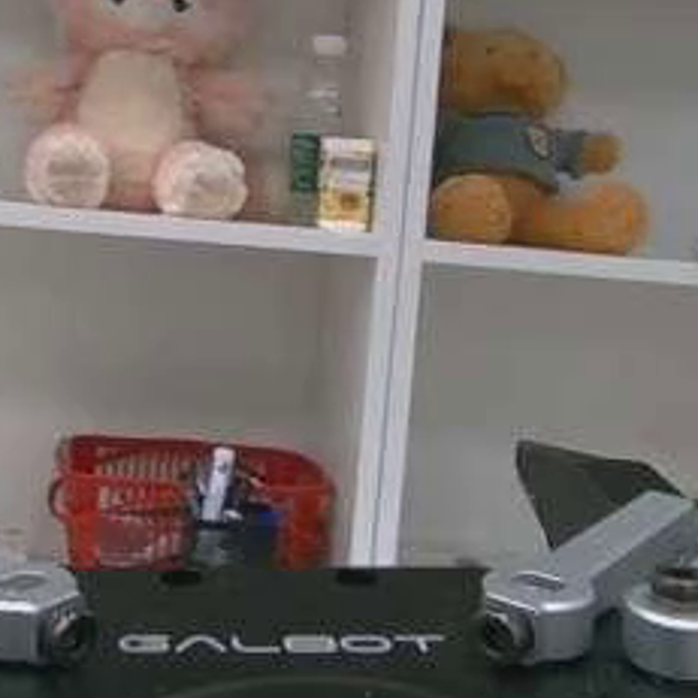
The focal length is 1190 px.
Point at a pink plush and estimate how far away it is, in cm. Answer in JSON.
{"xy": [146, 116], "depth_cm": 106.3}
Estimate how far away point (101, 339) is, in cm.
119.9
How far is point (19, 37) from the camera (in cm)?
119.4
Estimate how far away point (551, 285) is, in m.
1.23
